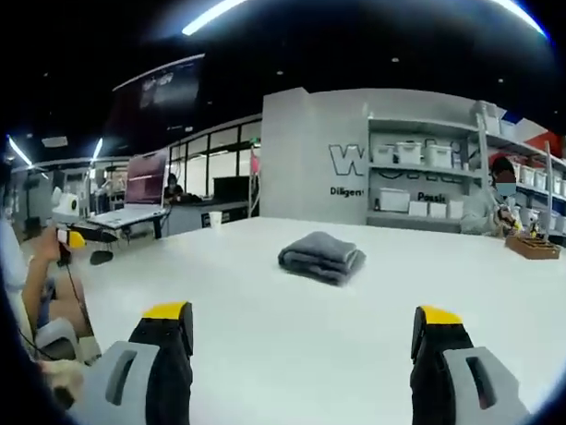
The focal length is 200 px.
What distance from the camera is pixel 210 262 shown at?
1.733 ft

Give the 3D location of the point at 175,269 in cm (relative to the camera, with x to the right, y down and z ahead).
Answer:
(-29.8, 15.3, 46.6)

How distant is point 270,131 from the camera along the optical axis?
301.8 cm

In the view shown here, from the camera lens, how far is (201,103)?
3247 mm

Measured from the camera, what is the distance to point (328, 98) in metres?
2.654

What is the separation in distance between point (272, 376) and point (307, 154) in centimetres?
296.5

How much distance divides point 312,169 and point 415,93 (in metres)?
2.091

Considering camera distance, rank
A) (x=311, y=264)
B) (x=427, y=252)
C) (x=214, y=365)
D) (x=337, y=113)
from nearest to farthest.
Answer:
(x=214, y=365) → (x=311, y=264) → (x=427, y=252) → (x=337, y=113)

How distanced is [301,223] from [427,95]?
9.305 feet

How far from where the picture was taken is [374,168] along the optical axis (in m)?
2.488

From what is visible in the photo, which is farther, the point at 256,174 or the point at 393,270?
the point at 256,174

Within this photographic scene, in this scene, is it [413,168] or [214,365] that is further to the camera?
[413,168]

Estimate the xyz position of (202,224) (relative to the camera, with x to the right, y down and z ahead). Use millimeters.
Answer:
(-1038, 154, 2371)

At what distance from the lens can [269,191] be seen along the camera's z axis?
3139 mm

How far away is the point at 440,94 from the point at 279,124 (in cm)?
269.5

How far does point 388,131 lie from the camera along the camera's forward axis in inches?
89.28

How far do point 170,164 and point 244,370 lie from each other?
651.6cm

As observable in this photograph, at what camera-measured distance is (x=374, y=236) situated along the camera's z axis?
0.820 m

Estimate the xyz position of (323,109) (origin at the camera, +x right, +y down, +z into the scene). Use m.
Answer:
(0.609, -1.619, 2.710)

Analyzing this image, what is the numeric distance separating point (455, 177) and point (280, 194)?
2.717m

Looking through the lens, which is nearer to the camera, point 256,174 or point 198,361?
point 198,361

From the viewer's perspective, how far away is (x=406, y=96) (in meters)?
2.097

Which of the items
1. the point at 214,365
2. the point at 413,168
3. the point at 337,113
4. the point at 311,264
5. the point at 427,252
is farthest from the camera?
the point at 337,113
